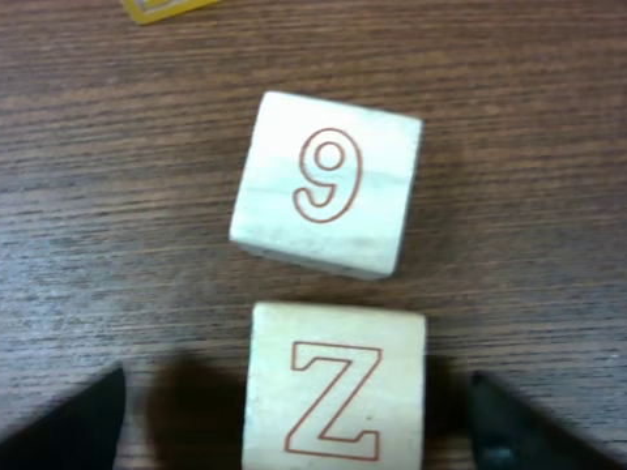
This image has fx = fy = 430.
**how far is the hand from the cube at pixel (331, 163) at the finger tips
(Unit: millimetres) Just the number.**
51

